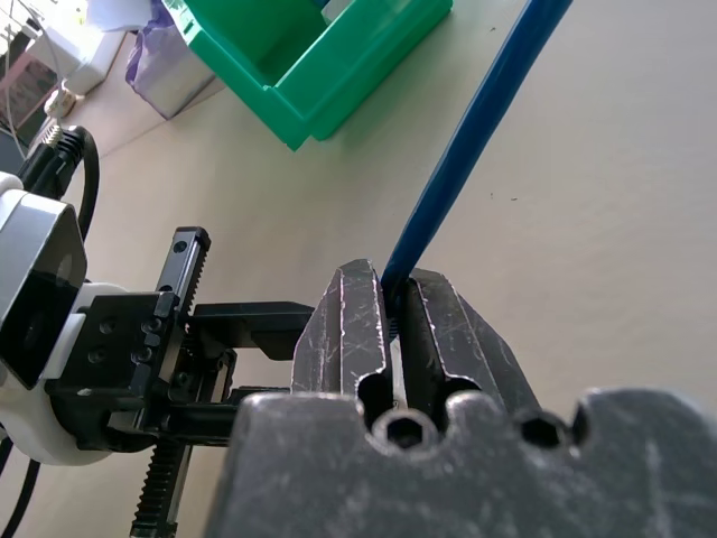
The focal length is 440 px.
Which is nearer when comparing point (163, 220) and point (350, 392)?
point (350, 392)

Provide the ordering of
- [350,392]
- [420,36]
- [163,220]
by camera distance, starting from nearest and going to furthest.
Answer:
[350,392], [420,36], [163,220]

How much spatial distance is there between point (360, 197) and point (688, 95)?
0.133 metres

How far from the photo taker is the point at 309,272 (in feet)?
0.712

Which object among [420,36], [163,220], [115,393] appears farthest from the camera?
[163,220]

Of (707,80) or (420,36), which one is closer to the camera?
(707,80)

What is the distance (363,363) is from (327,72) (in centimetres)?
18.2

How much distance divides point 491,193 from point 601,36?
76 mm

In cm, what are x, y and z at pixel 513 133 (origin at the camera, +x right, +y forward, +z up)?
(6.6, 18.0, 5.5)

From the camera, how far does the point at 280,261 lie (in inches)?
9.19

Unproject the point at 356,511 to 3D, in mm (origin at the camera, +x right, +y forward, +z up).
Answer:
(0, 40, -22)

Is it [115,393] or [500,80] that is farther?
[115,393]

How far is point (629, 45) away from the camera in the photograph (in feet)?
0.538

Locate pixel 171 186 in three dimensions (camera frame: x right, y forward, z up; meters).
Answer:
(-0.146, 0.355, 0.066)

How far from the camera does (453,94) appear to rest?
0.693ft

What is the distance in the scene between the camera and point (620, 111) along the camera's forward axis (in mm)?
156

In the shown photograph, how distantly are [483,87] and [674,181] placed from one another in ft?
0.334

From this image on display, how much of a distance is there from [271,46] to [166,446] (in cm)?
29.8

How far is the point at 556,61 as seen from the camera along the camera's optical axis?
0.596ft

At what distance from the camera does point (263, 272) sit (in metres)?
0.238

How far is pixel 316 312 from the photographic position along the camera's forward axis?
80 mm

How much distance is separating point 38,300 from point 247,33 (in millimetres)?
280

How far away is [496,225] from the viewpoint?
167 mm
